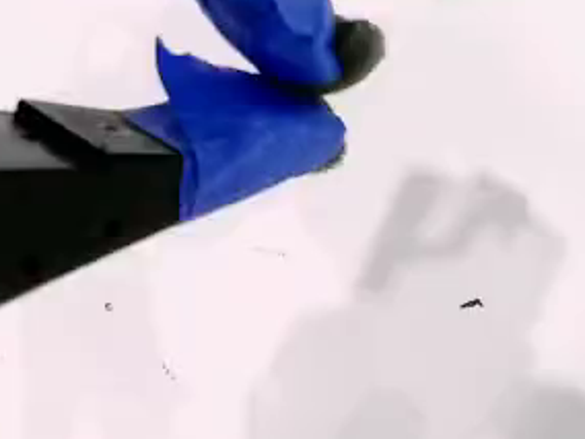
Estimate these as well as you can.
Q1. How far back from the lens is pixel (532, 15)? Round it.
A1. Depth: 15cm.

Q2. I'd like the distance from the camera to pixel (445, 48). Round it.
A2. Its depth is about 16cm.

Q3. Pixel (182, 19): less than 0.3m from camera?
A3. yes

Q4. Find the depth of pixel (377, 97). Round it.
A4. 17cm.

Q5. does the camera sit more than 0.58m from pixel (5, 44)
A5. no

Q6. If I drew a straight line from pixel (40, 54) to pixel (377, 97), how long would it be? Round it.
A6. The distance is about 12cm.

